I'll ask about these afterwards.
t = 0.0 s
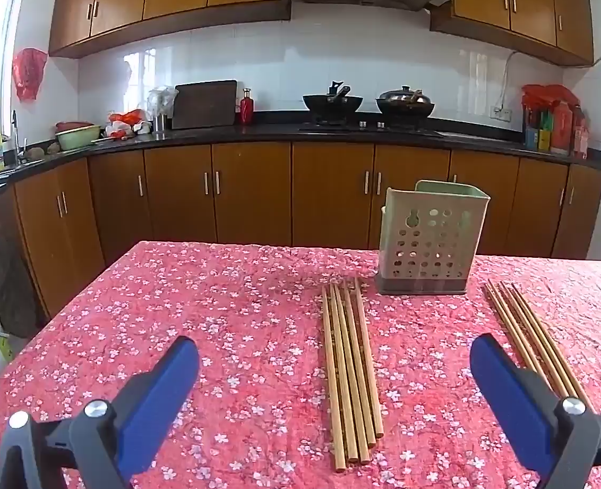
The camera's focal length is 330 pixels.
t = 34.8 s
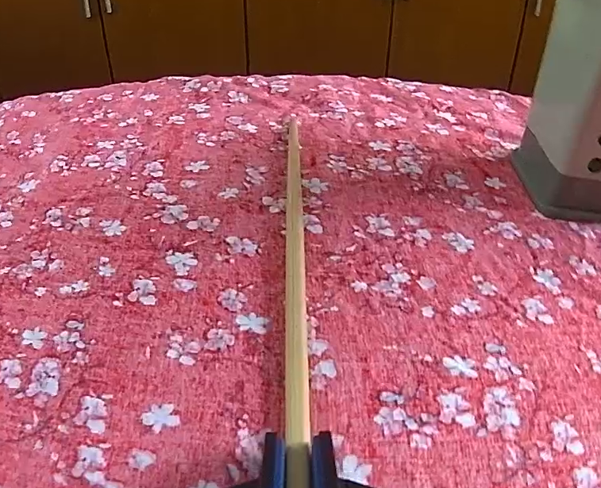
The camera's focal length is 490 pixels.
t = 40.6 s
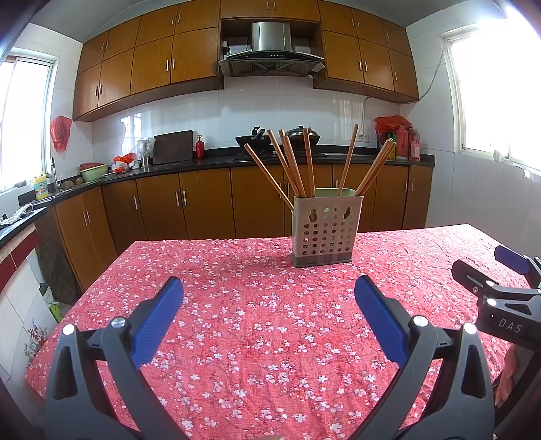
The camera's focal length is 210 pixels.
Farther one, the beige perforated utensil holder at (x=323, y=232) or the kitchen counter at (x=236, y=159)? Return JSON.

{"value": "kitchen counter"}

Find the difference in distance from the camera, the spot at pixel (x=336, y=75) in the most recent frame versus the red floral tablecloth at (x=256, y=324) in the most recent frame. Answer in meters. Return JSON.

{"value_m": 1.15}

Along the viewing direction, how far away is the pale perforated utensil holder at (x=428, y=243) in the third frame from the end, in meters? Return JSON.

{"value_m": 0.39}

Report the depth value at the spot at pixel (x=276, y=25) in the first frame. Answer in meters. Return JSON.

{"value_m": 1.72}

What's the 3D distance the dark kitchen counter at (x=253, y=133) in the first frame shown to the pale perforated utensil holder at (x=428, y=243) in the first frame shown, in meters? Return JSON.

{"value_m": 1.25}

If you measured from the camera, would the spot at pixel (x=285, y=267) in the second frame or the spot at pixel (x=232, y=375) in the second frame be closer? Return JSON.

{"value": "spot at pixel (x=232, y=375) in the second frame"}

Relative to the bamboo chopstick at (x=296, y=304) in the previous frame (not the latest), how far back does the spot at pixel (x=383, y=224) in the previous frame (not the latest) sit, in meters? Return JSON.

{"value_m": 0.04}

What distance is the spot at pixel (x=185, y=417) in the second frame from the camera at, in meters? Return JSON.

{"value_m": 0.13}

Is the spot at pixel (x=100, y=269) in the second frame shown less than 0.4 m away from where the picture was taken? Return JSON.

{"value": true}

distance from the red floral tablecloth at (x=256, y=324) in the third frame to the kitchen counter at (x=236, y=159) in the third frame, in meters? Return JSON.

{"value_m": 1.42}

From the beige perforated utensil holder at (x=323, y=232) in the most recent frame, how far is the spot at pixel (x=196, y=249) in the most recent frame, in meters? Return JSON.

{"value_m": 0.30}

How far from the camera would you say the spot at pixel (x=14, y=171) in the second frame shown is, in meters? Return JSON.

{"value_m": 0.24}

